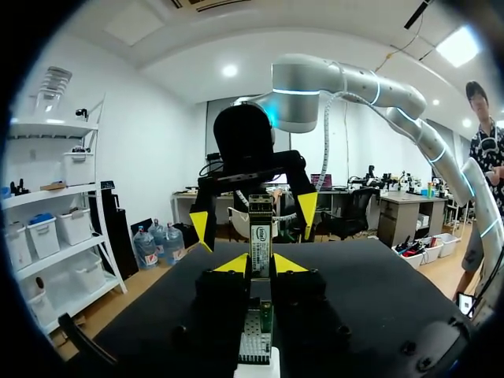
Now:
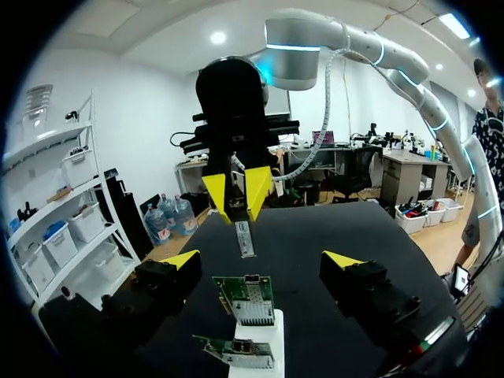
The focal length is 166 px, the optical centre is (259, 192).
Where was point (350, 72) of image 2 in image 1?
[350, 115]
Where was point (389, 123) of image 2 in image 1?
[386, 165]
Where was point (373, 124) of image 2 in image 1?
[371, 167]
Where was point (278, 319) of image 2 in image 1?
[274, 358]
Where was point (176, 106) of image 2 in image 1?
[183, 134]
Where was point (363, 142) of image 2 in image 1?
[360, 185]
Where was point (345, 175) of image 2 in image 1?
[341, 217]
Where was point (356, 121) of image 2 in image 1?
[354, 164]
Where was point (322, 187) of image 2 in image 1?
[317, 230]
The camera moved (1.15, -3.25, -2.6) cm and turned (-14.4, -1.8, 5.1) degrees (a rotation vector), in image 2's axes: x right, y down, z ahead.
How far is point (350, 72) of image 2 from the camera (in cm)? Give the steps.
Match in image 1: (350, 115)
Lens distortion: too large to triangulate
Estimated depth: about 206.3 cm
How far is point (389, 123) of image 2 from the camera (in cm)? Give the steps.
Match in image 1: (386, 165)
Lens distortion: too large to triangulate
Estimated depth: about 215.2 cm
